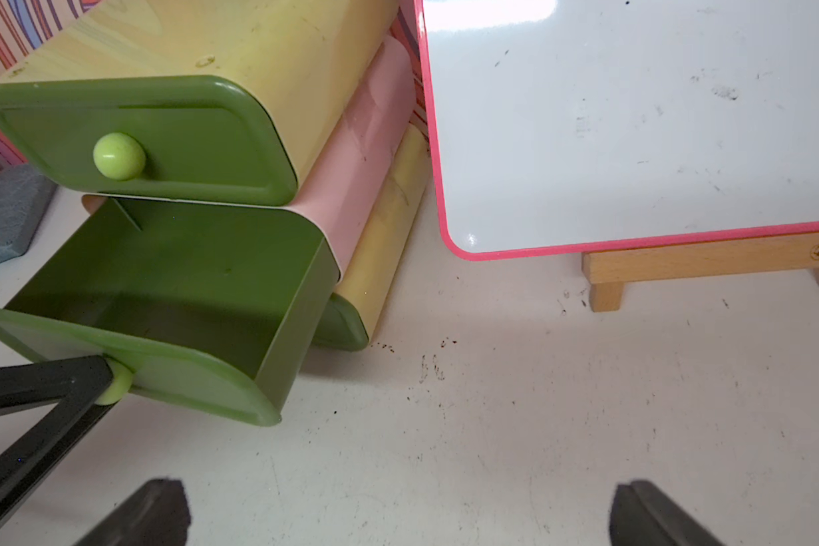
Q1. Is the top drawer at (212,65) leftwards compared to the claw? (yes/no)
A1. Yes

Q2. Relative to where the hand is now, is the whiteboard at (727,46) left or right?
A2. Confirmed: right.

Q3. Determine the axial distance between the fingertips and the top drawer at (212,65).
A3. Around 0.159 m forward.

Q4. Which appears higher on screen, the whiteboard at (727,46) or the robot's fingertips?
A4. The whiteboard at (727,46) is higher in the photo.

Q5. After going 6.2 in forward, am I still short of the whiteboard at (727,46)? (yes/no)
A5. Yes

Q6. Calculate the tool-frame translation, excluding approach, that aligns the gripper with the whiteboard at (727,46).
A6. Move 0.196 m right and 0.071 m up.

